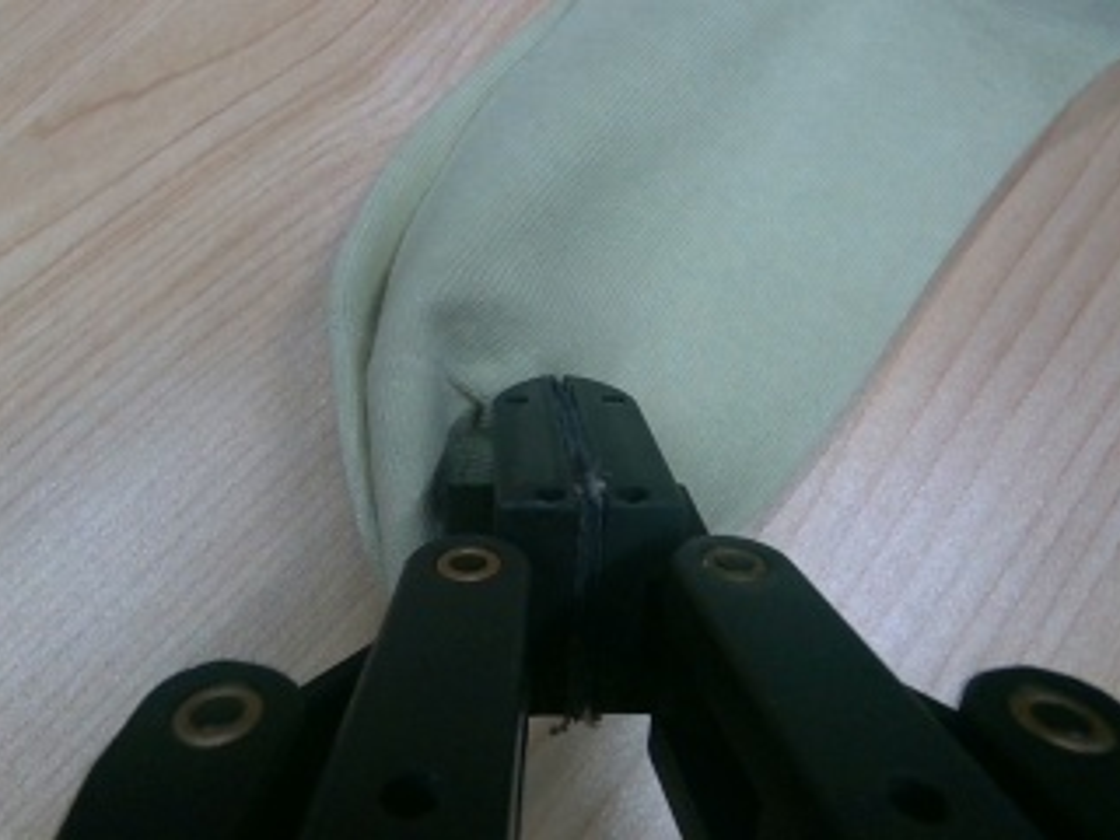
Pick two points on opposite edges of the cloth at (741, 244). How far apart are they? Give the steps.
Physical span: about 8.3 cm
Endpoints: (510, 47), (877, 361)
Span in pixels = sqrt((877 - 510)^2 + (361 - 47)^2) = 483 px
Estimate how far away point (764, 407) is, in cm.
11.9
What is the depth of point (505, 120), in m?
0.119
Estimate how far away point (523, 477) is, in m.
0.080
